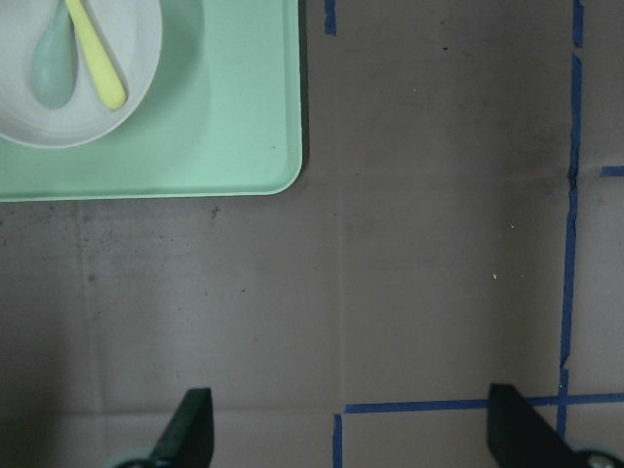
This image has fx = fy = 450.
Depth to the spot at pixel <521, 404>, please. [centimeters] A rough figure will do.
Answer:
Roughly 13 cm from the viewpoint.
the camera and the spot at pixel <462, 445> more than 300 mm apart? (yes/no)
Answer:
yes
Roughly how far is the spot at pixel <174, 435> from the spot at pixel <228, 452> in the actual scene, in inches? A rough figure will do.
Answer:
About 16 in.
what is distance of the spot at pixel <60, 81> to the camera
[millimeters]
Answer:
423 mm or so.
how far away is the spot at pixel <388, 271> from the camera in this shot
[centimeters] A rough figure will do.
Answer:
45 cm.
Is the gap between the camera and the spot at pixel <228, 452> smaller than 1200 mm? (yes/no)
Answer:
yes
